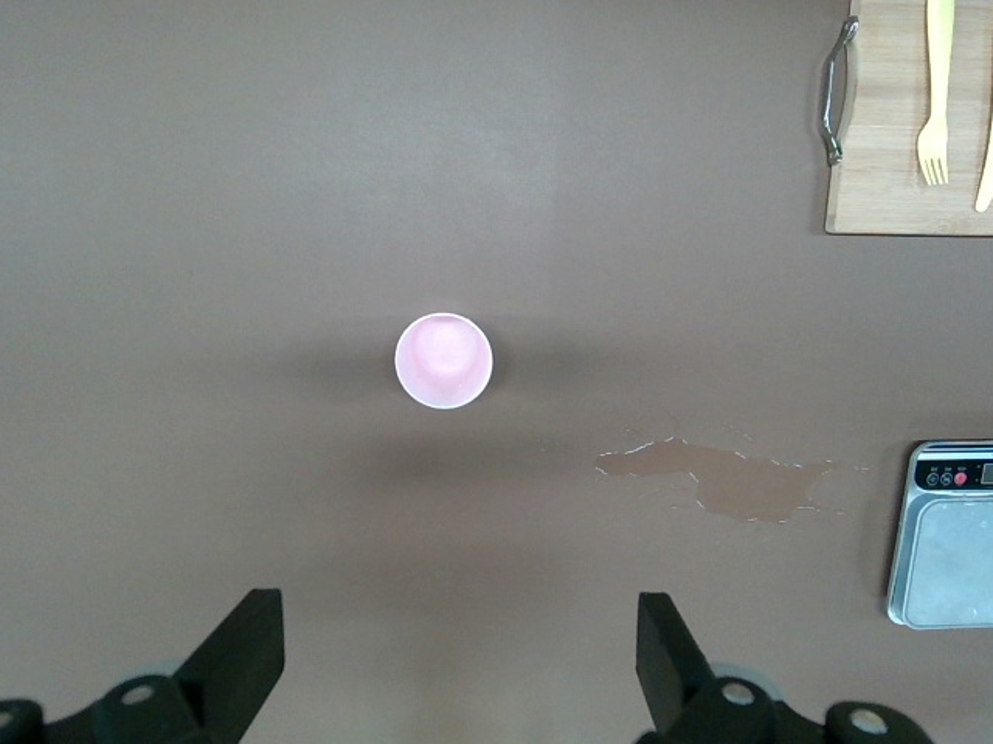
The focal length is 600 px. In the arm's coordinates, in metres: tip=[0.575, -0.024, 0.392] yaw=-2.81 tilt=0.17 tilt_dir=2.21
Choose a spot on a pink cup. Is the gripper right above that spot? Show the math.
Pink cup: at (442, 360)
Spot straight below the gripper: (466, 339)
Gap right in the picture ≈ -0.021 m
Gap up in the picture ≈ -0.019 m
Picture right, in the arm's axes = (cos(yaw), sin(yaw)) = (cos(-2.81), sin(-2.81)) = (-0.946, -0.326)
Picture up, in the arm's axes = (-sin(yaw), cos(yaw)) = (0.326, -0.946)
Move = gap right × picture right + gap up × picture up = -0.021 × (-0.946, -0.326) + (-0.019) × (0.326, -0.946) = (0.014, 0.025) m
Goal = tip + move = (0.575, -0.024) + (0.014, 0.025) = (0.589, 0.001) m
Distance to move = √(0.014² + 0.025²) = 0.029 m
Lined up (within 0.02 m)? 0.029 ≥ 0.02, so no
